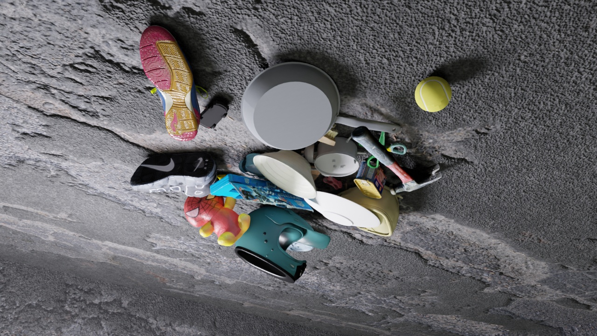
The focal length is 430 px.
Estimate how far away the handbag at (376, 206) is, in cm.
124.5
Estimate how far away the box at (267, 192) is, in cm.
115.5
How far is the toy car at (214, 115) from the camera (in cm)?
94.7
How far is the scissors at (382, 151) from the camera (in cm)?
100.2
